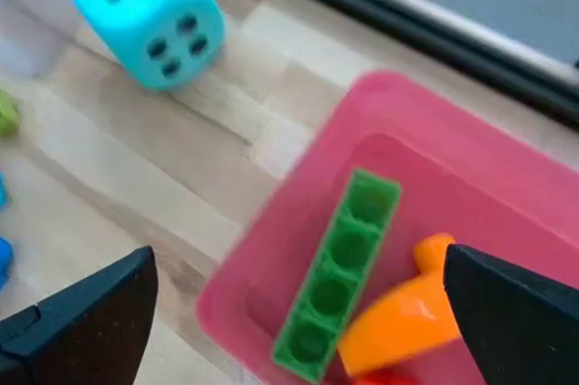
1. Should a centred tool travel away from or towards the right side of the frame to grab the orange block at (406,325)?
Towards.
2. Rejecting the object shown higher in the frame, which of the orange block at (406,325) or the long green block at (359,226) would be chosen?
The orange block.
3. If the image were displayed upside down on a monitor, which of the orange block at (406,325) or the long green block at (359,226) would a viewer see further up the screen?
The orange block.
